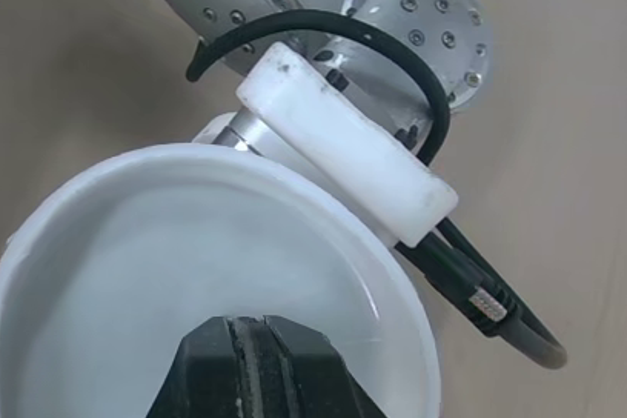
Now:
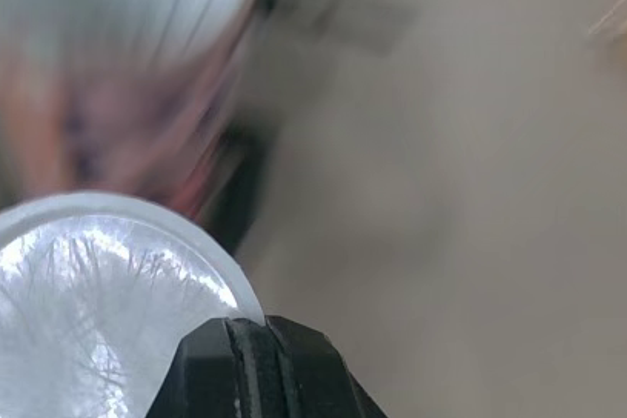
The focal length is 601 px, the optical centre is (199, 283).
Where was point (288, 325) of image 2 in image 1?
on the gripper
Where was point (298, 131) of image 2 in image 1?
hidden
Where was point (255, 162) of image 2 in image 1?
hidden
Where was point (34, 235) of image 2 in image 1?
moved
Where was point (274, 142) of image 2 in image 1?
hidden
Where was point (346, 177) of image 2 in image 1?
out of view
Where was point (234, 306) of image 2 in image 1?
moved
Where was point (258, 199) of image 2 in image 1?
out of view
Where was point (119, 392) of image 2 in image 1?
out of view
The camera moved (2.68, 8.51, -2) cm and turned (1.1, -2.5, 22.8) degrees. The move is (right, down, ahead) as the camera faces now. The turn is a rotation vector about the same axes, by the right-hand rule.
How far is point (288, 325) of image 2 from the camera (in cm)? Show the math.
Match in image 1: it moves with the camera, so can't triangulate
Depth by eye: about 8.9 cm
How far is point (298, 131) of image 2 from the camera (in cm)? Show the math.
Match in image 1: hidden, so can't triangulate
Depth by eye: about 25.2 cm
